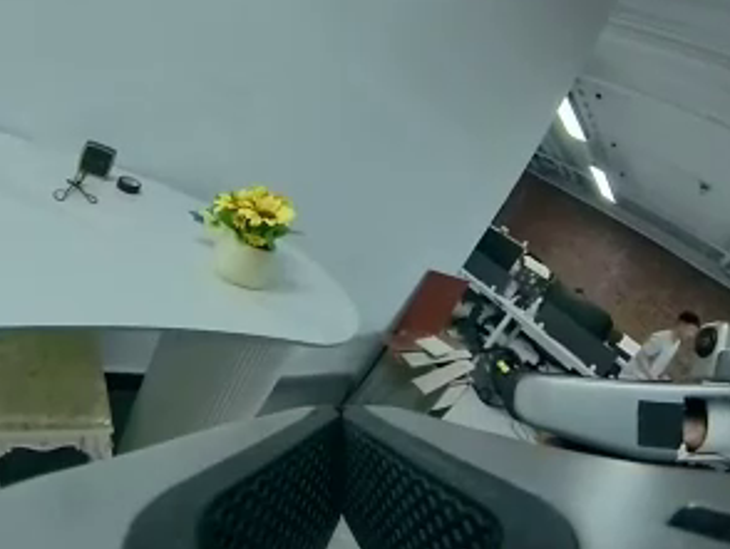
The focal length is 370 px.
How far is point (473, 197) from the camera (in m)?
1.63
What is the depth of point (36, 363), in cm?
57.5
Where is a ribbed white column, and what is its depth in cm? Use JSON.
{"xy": [199, 381], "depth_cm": 66.9}
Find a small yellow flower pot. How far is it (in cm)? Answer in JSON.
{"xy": [249, 267], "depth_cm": 62.9}
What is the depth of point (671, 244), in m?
4.30
